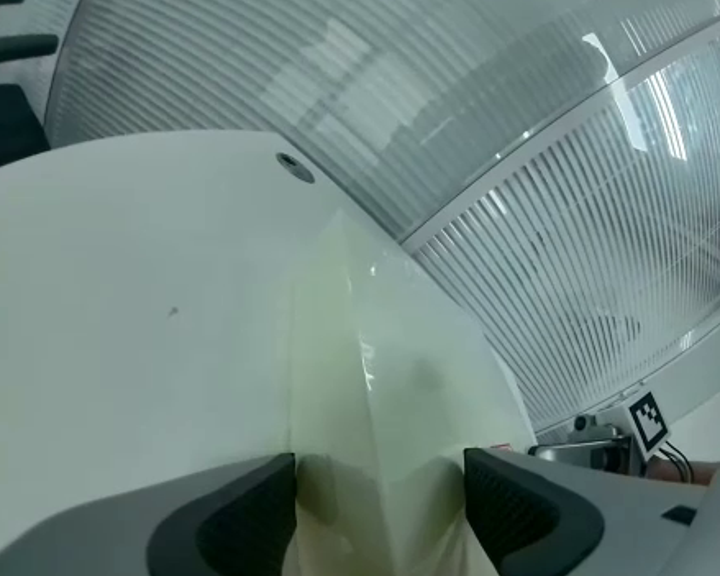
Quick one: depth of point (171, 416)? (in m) 0.080 m
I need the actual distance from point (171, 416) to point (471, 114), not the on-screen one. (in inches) 21.3 in
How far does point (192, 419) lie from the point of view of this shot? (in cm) 8.5 cm
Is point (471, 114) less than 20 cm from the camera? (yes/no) no
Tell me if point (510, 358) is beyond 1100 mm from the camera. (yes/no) no
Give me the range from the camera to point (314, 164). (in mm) 431 mm
